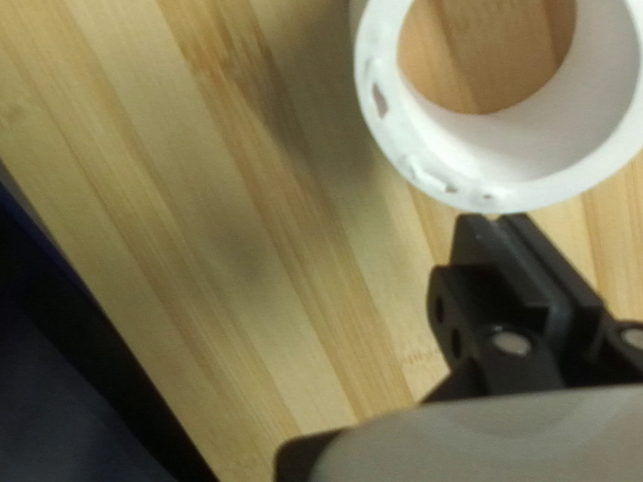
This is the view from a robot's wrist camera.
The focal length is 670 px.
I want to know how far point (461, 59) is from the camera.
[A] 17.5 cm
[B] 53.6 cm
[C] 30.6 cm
[A] 17.5 cm
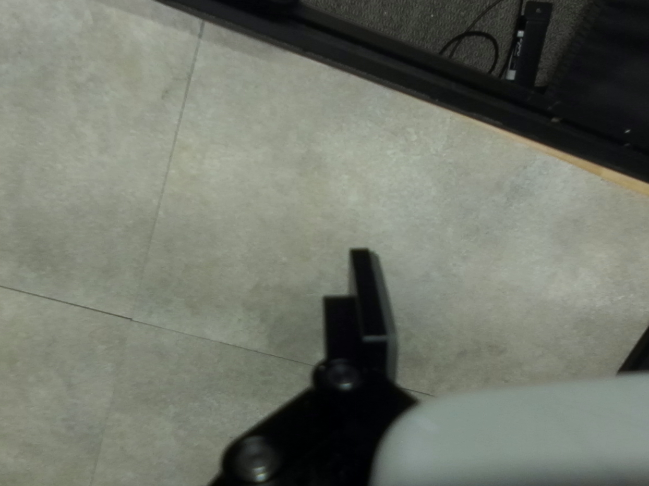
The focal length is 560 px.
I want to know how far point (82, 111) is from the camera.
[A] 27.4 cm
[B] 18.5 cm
[A] 27.4 cm
